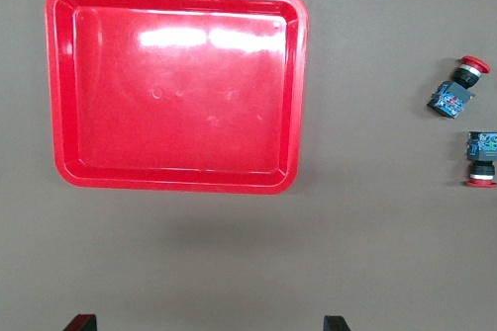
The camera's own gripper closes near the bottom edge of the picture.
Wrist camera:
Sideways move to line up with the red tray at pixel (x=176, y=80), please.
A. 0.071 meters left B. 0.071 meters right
A.

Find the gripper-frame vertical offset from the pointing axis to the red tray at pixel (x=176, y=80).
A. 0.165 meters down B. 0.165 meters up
B.

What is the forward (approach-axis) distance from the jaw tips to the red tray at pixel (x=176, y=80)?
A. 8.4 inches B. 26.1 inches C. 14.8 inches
C.

